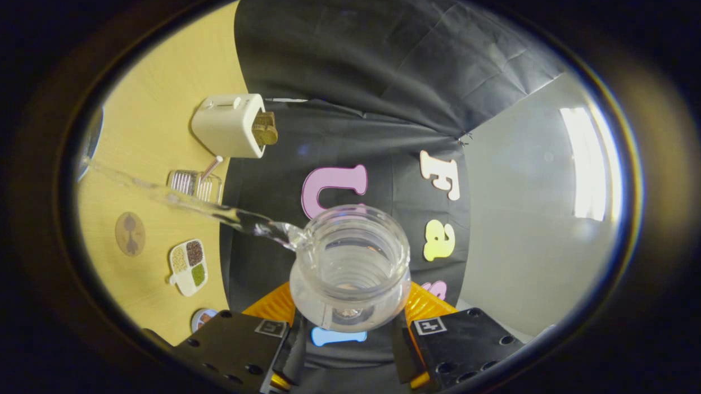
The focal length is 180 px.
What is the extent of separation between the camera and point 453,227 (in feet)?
3.08

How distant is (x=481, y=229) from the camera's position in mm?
1046

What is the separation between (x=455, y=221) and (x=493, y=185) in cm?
44.1

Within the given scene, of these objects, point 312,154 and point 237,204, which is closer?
point 237,204

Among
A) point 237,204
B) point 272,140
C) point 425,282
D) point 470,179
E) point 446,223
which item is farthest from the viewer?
point 470,179

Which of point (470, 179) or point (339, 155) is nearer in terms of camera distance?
point (339, 155)

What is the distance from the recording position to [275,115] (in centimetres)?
87.2

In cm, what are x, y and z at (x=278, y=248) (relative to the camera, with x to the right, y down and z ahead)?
(-29.1, 23.5, 67.9)

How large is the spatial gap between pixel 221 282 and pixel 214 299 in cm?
8.6

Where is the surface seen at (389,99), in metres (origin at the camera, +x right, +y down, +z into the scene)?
(0.218, -0.631, 0.883)

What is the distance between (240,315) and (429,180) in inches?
42.15

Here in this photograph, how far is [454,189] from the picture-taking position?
103.4 cm

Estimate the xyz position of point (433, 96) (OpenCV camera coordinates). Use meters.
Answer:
(0.460, -0.649, 0.814)

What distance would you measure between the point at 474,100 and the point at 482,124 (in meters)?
0.36

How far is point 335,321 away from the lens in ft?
0.27

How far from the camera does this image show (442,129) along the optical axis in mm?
1106

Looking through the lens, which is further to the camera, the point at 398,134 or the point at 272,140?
the point at 398,134

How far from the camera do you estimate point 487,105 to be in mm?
766

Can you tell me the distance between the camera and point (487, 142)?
1004 millimetres

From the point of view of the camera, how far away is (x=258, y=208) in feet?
2.34

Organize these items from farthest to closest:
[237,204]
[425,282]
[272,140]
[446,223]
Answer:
[446,223], [425,282], [237,204], [272,140]

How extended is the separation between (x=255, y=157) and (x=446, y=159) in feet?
3.64

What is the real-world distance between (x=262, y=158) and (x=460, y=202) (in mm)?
1158
